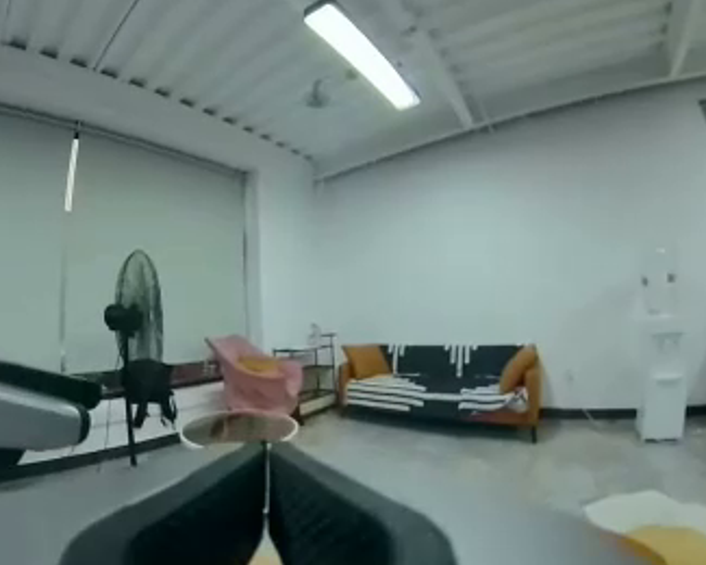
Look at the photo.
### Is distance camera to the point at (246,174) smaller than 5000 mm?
Yes

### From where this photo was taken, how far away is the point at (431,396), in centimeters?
257.4

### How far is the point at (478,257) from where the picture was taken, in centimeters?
312.4

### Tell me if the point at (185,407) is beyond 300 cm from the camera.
No

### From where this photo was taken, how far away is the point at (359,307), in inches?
145.6

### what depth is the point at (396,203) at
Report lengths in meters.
3.558

